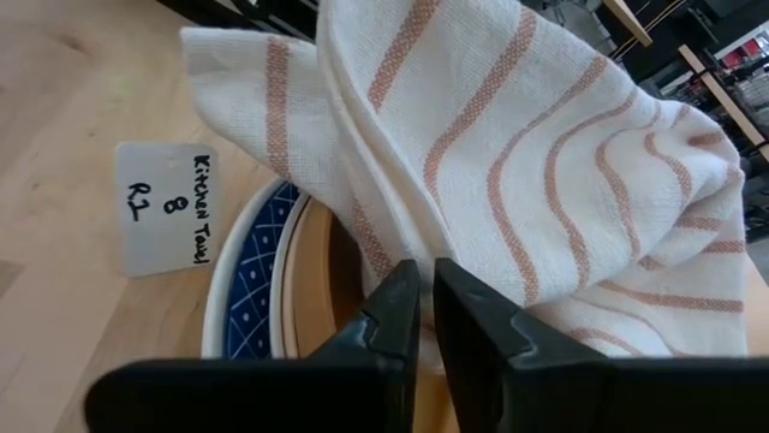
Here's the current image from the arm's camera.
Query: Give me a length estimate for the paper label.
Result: Roughly 0.049 m at its longest.
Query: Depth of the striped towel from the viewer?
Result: Maybe 0.160 m.
